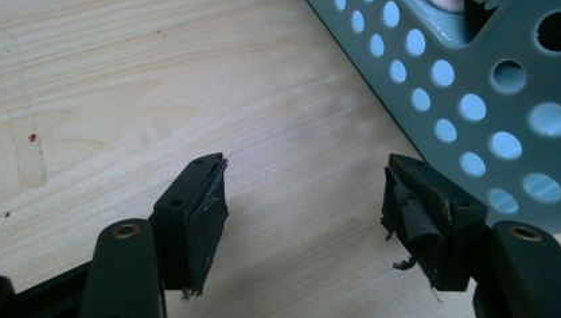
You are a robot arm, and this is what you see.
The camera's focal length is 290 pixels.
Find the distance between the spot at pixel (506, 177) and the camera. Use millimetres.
The distance between the camera and the spot at pixel (506, 177) comes out to 94 millimetres.
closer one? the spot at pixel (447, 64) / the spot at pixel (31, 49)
Out of the spot at pixel (447, 64) and the spot at pixel (31, 49), closest to the camera is the spot at pixel (447, 64).
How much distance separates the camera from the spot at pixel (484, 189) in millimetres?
The spot at pixel (484, 189) appears at a camera distance of 104 millimetres.
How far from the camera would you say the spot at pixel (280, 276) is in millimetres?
Looking through the camera, the spot at pixel (280, 276) is about 111 millimetres away.
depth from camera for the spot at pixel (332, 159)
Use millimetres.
The camera sees the spot at pixel (332, 159) at a depth of 132 millimetres.
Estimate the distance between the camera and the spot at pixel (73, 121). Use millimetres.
From where the picture was taken, the spot at pixel (73, 121) is about 130 millimetres away.
